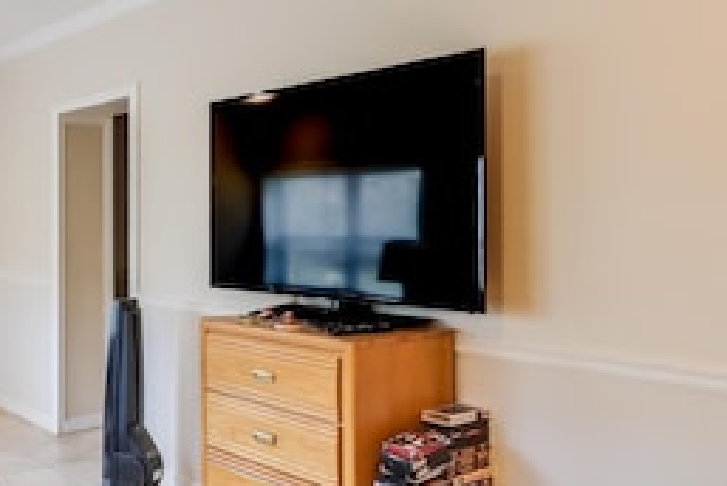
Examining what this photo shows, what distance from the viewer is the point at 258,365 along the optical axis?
9.53 feet

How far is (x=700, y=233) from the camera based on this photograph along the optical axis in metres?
2.46

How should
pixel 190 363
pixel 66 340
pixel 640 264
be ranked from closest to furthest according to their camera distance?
1. pixel 640 264
2. pixel 190 363
3. pixel 66 340

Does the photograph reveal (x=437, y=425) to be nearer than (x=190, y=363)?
Yes

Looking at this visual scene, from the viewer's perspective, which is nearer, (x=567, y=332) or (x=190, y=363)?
(x=567, y=332)

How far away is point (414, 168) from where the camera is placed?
9.15 ft

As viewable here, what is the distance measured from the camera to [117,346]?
13.1ft

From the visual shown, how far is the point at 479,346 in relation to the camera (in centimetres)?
287

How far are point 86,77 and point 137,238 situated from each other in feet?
3.51

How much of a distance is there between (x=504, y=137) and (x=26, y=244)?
11.7ft

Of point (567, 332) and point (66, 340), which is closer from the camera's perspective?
point (567, 332)

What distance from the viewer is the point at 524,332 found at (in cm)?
278

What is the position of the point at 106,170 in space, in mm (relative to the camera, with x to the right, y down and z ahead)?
(-1584, -442, 5130)

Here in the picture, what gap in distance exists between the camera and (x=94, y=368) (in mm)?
5227

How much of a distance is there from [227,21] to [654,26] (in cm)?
188

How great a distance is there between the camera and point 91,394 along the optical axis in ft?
17.1

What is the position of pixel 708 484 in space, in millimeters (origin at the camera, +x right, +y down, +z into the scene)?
(851, 623, 2427)

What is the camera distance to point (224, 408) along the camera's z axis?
3057mm

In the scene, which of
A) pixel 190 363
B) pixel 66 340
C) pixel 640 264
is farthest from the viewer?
pixel 66 340

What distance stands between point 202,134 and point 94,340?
77.6 inches

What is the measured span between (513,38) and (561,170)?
1.46 feet

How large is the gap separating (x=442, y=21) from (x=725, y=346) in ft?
4.31

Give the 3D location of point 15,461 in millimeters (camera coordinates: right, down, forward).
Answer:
(-1894, 1200, 4434)
